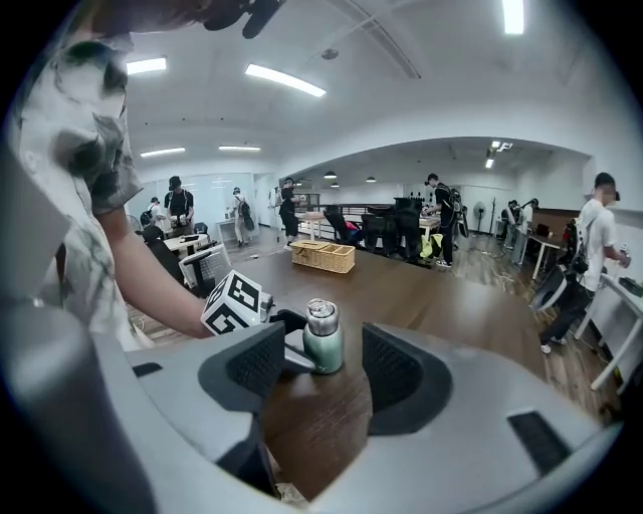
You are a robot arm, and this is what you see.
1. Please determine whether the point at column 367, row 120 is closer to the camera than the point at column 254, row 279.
No
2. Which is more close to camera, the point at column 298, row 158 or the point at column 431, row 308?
The point at column 431, row 308 is nearer the lens.
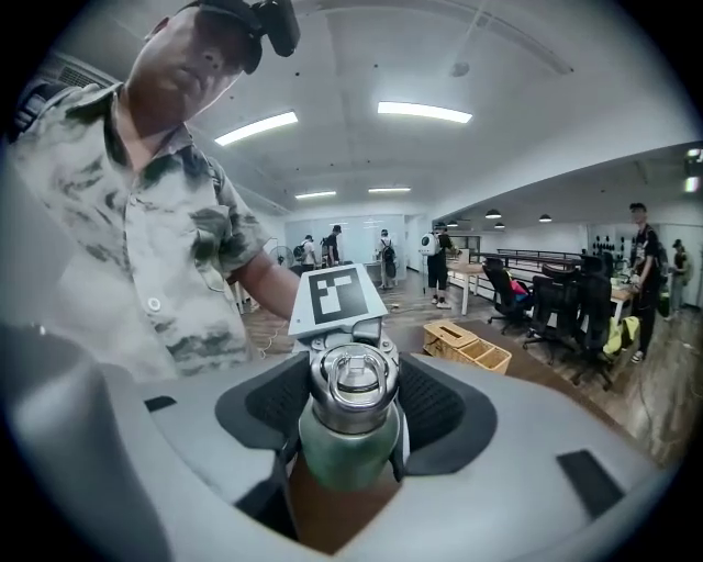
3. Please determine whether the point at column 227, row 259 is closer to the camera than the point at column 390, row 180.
Yes
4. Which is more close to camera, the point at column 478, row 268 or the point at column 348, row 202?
The point at column 478, row 268 is nearer the lens.
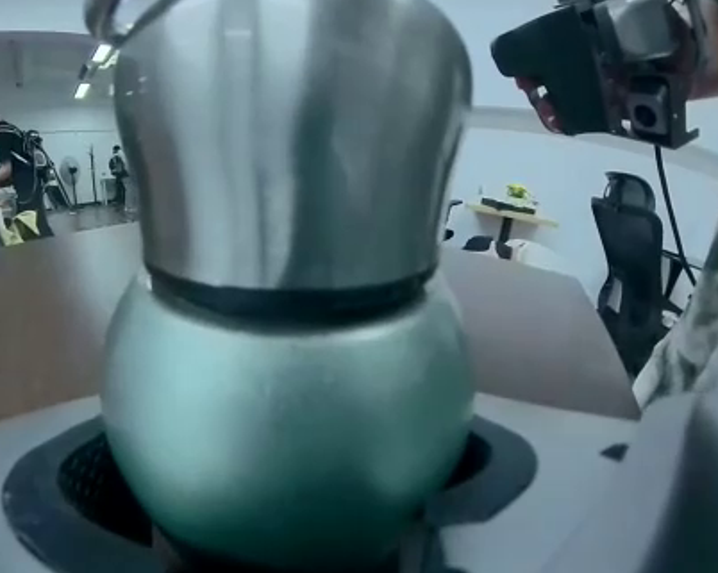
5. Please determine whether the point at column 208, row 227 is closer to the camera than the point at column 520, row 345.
Yes
